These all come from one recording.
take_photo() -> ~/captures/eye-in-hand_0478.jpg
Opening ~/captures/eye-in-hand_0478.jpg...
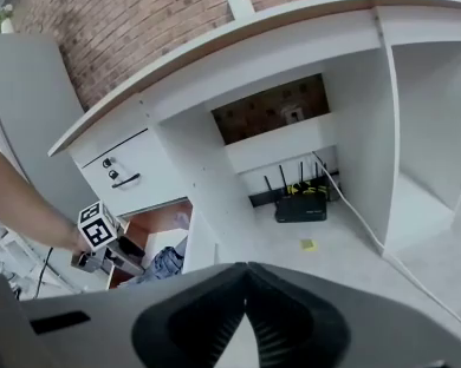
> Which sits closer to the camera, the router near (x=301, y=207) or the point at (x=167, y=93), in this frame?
the point at (x=167, y=93)
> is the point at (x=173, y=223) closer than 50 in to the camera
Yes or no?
yes
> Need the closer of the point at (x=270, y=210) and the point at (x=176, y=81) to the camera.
the point at (x=176, y=81)
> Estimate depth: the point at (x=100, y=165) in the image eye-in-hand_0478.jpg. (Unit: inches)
17.7 in
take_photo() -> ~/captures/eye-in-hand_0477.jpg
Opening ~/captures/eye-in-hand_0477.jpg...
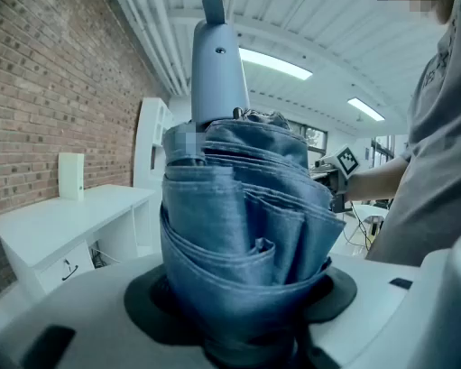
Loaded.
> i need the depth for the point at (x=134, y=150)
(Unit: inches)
70.7 in
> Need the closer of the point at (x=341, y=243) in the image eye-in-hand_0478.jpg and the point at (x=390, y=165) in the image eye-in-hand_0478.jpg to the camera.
the point at (x=390, y=165) in the image eye-in-hand_0478.jpg
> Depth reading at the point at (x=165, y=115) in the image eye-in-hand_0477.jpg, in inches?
78.5 in
